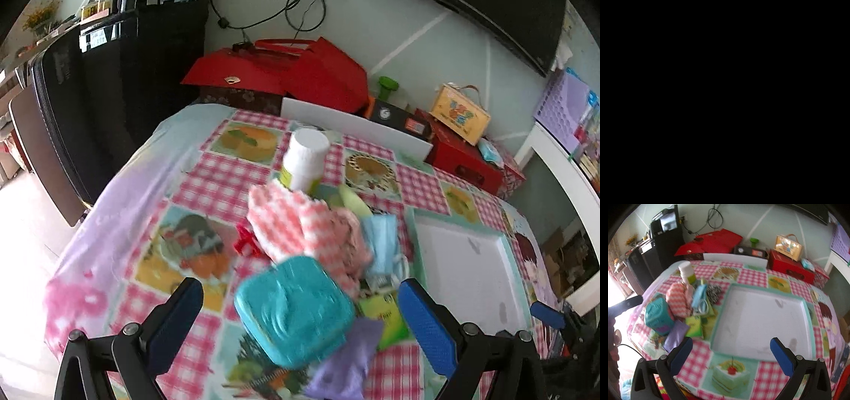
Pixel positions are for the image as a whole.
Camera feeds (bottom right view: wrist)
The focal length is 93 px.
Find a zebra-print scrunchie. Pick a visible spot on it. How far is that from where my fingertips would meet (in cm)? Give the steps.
Where the fingertips would meet: pixel (731, 336), depth ≈ 12.9 cm
Zebra-print scrunchie: pixel (713, 291), depth ≈ 29.3 cm
Forward = object depth - fingertip depth = 29.3 - 12.9 = 16.4 cm
Right of the fingertips ≈ -5.4 cm
Down from the fingertips ≈ -9.7 cm
Straight-line distance = √(forward² + right² + down²) = √(16.4² + (-5.4)² + (-9.7)²) = 19.8 cm
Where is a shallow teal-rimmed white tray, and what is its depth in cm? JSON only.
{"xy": [804, 309], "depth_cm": 26.3}
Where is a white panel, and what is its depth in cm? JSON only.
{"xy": [735, 258], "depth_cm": 48.4}
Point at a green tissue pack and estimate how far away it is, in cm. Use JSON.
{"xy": [694, 326], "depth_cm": 23.1}
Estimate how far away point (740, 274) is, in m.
0.396
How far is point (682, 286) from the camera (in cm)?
27.3
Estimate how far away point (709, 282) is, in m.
0.372
